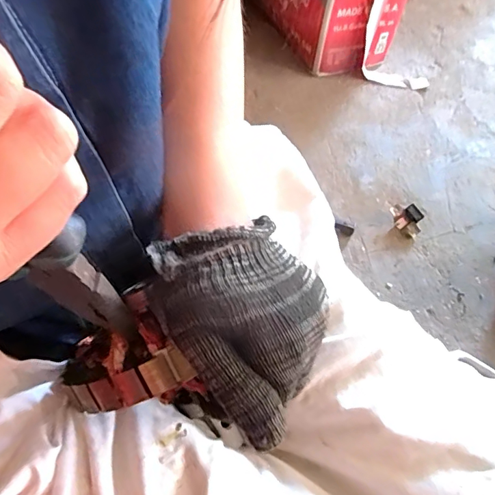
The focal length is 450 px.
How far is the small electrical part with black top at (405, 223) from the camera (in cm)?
88.4
